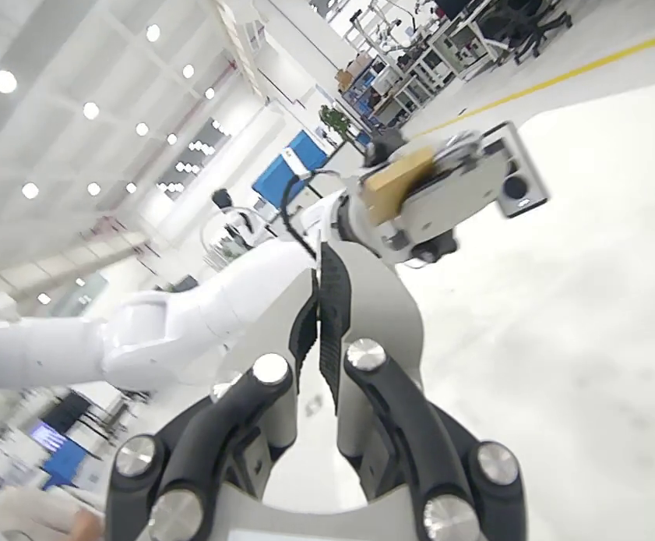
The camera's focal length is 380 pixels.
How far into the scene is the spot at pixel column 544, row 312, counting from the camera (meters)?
0.35

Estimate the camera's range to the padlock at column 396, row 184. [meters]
0.27

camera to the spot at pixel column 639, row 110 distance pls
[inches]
17

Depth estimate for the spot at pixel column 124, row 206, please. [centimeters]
644

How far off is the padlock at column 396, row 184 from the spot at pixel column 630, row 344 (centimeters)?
20

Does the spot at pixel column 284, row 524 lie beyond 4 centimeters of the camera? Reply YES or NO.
YES

